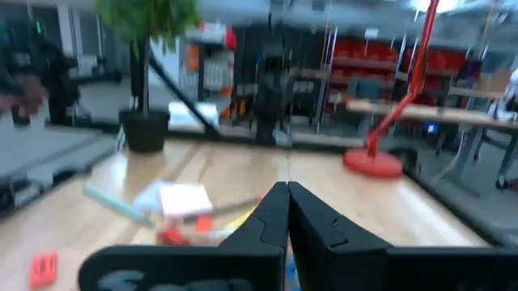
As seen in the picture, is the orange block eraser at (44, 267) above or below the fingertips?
Below
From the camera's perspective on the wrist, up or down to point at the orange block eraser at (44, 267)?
Down
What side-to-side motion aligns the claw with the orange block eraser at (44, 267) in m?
Left 0.247 m
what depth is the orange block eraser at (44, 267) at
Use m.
0.284 m
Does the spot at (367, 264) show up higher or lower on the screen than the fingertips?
Lower
